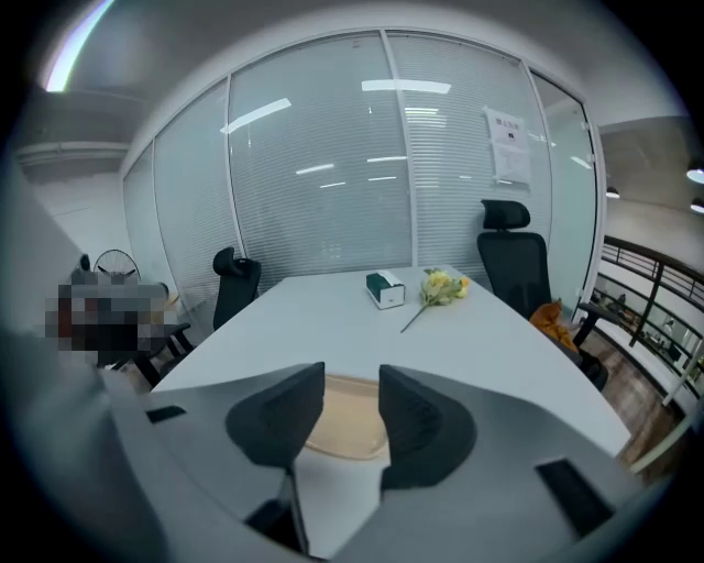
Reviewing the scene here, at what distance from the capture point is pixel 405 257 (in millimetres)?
931

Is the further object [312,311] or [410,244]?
[410,244]

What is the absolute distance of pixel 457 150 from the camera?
2.248ft

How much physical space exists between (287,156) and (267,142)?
178 millimetres

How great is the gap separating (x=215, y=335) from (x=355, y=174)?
3.160 ft

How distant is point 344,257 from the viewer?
0.962 meters

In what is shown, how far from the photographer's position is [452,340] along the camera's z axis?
35.5 cm

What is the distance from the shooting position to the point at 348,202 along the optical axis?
2.785ft

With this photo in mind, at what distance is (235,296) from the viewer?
872 millimetres

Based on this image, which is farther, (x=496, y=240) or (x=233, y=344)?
(x=496, y=240)

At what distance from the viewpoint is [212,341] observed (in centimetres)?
43.2

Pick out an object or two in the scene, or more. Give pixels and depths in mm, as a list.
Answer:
- container (347, 429): 208 mm

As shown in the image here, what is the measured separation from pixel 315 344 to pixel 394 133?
103.9 cm

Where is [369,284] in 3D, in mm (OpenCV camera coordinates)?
(54, 7, 611)

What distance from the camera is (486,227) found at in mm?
705

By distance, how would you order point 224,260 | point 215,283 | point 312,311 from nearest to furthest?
point 312,311
point 224,260
point 215,283

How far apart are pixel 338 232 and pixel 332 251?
0.114 m

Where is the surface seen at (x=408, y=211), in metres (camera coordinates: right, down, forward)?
(0.294, -0.384, 0.838)
